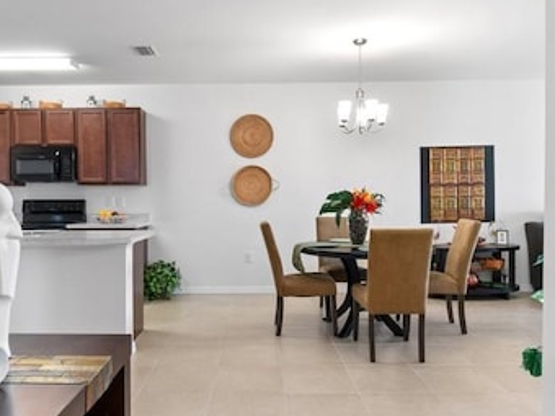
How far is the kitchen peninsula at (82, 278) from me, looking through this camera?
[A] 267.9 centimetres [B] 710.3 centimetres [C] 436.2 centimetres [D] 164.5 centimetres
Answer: C
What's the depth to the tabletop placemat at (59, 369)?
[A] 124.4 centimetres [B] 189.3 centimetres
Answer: B
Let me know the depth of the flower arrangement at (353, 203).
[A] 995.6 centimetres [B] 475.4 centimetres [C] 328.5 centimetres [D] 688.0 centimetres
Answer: B
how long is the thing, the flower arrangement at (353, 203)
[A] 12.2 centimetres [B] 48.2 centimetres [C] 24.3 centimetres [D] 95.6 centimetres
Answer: B
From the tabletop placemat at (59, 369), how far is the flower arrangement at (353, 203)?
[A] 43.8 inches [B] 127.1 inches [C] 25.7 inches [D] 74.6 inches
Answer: B
